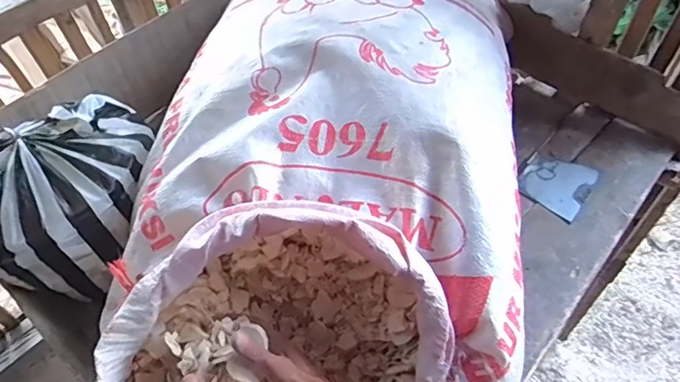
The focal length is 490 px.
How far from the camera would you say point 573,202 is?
0.739 meters

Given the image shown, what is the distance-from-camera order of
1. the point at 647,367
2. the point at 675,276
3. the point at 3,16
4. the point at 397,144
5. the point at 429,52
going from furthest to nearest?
the point at 675,276 > the point at 647,367 > the point at 3,16 > the point at 429,52 > the point at 397,144

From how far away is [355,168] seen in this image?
0.558m

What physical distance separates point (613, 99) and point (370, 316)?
0.583m

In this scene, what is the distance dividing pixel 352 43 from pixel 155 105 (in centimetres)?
47.8

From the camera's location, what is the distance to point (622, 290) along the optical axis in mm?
1507

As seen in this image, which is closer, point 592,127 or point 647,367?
point 592,127

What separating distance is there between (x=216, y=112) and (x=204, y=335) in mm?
266

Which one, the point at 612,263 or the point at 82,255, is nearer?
the point at 82,255

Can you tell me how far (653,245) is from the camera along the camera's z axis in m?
1.575

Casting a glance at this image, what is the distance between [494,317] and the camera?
0.475 m

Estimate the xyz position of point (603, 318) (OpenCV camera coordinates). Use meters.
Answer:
(0.791, 0.384, 1.481)

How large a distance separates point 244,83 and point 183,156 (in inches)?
4.56

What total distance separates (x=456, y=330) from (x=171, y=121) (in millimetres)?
437

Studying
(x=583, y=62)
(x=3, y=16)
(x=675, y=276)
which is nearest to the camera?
(x=3, y=16)

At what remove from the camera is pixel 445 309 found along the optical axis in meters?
0.481

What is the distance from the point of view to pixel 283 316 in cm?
63.0

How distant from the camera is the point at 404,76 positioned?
57.7 cm

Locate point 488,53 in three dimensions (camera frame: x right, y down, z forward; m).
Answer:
(0.197, -0.182, 0.651)

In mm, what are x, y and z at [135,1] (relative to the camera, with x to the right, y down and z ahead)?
(-389, -360, 936)

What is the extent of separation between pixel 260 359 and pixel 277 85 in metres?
0.321

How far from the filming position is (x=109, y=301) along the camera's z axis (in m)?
0.615

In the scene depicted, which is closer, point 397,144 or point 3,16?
point 397,144
